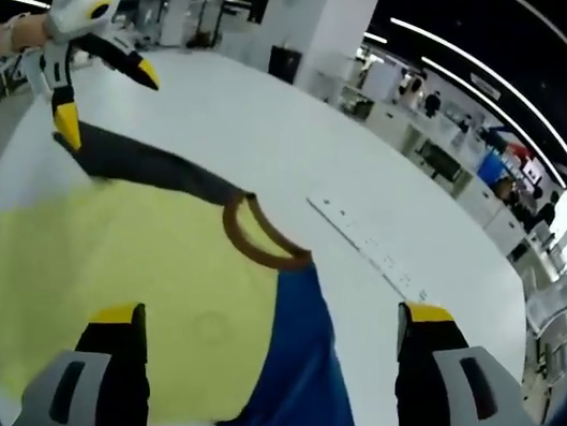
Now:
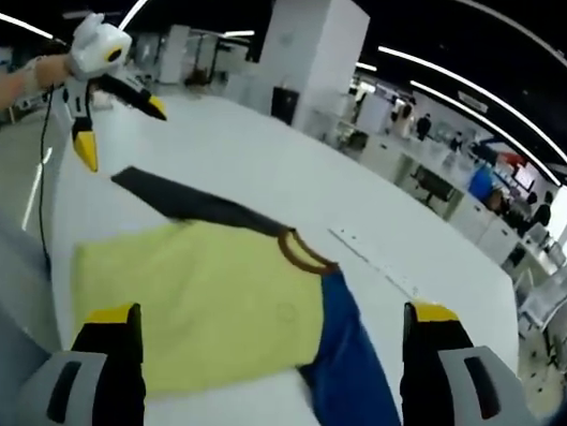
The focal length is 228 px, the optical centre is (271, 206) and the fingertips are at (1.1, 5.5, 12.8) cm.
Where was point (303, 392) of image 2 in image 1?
out of view
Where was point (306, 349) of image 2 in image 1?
[233, 394]
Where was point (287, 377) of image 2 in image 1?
out of view
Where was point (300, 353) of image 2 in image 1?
[223, 399]
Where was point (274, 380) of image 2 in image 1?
out of view
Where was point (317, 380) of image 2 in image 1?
out of view
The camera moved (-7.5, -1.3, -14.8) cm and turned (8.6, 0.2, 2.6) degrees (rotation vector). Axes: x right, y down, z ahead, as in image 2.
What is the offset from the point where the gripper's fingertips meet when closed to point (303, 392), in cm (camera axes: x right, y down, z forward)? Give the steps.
Match in image 1: out of view, so can't triangulate
Estimated depth ≈ 21.5 cm
Right of the camera ≈ 4.1 cm
Down from the camera ≈ 23.6 cm
Offset = (right, down, depth) - fingertips = (4.1, 23.6, 21.5) - (1.1, 5.5, 12.8) = (3.0, 18.1, 8.7) cm
Between the fingers? no
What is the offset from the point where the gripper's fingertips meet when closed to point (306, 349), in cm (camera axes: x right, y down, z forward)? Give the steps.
Match in image 1: (233, 394)
Lens distortion: too large to triangulate
Estimated depth ≈ 26.6 cm
Right of the camera ≈ 4.8 cm
Down from the camera ≈ 19.7 cm
Offset = (right, down, depth) - fingertips = (4.8, 19.7, 26.6) - (1.1, 5.5, 12.8) = (3.7, 14.2, 13.8) cm
Between the fingers? no
